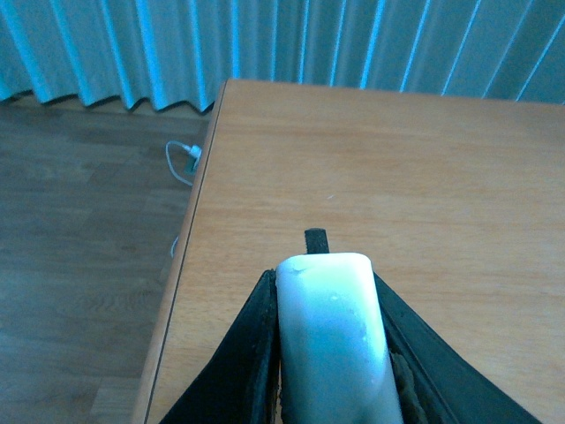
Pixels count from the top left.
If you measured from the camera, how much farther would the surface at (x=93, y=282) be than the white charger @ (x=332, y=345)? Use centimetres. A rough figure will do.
74
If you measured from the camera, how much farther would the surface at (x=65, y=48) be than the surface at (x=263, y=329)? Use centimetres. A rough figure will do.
117
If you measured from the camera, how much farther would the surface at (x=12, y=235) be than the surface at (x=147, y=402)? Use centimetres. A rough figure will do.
74
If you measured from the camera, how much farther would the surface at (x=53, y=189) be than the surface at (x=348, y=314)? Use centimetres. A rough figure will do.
96
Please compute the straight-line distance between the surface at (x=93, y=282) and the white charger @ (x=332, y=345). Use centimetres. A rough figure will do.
88
